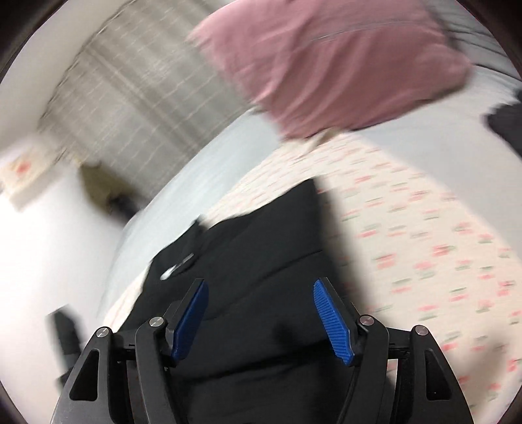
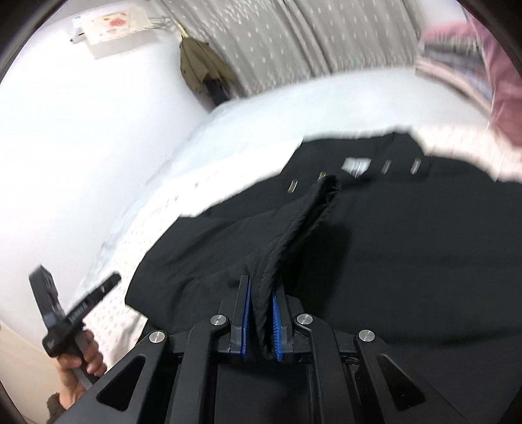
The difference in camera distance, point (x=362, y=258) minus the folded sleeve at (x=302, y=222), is 3.7cm.
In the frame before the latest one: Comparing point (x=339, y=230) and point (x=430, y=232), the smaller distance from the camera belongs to point (x=430, y=232).
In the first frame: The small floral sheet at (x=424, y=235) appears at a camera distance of 15.7cm.
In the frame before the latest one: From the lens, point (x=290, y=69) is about 26.6cm away.
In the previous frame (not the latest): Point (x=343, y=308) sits 8.1cm from the camera.
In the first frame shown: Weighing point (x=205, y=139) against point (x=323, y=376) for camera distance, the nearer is point (x=323, y=376).
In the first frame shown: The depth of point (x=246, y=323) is 19.7cm.
